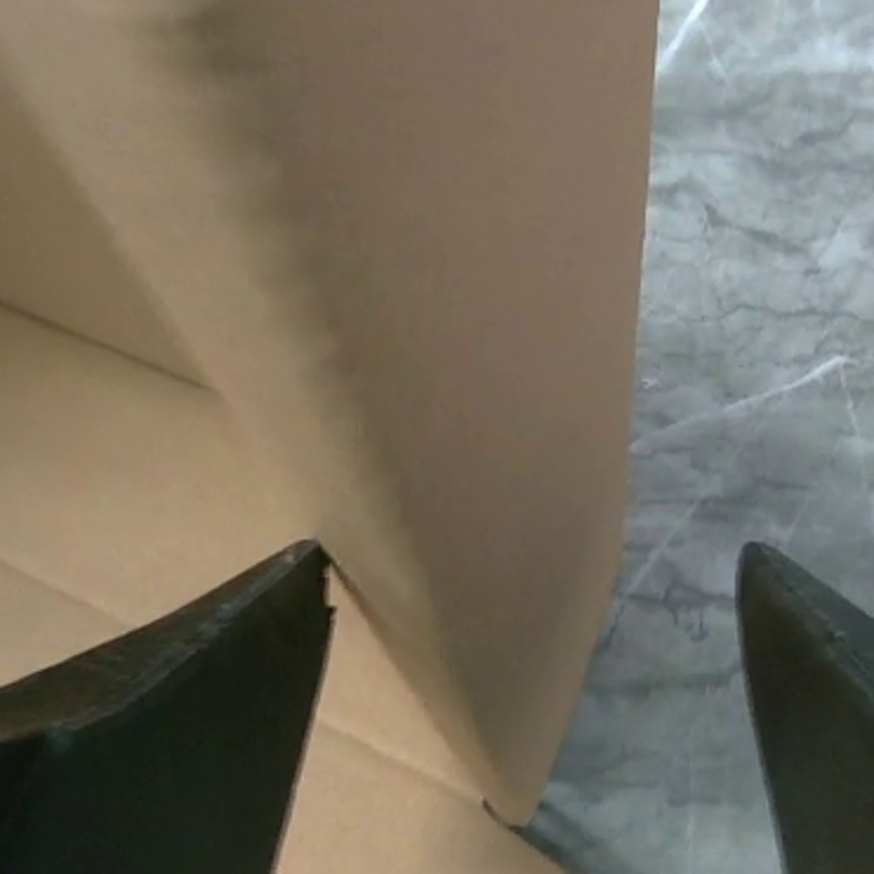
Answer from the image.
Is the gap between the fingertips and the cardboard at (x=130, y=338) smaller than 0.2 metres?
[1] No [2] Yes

2

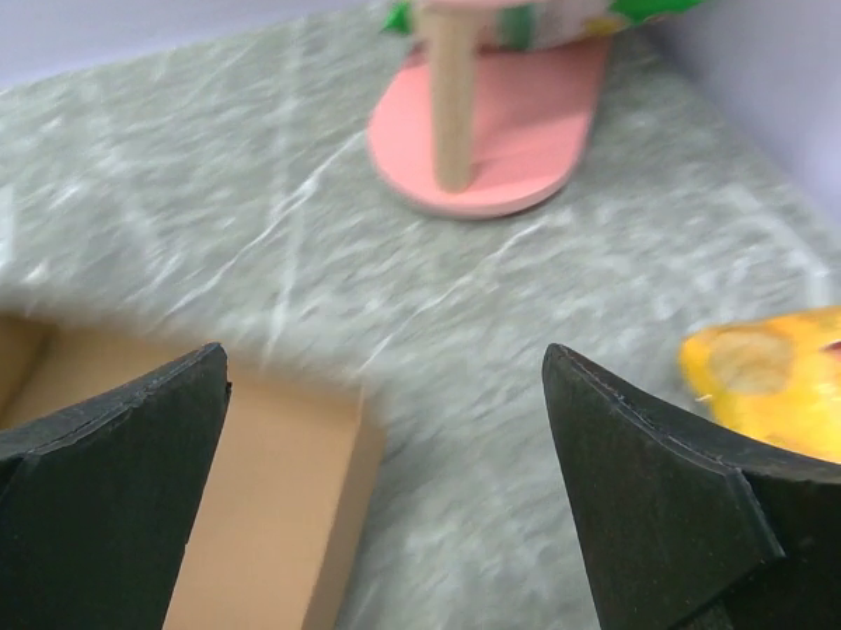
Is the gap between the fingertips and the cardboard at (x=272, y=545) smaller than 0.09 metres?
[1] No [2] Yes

1

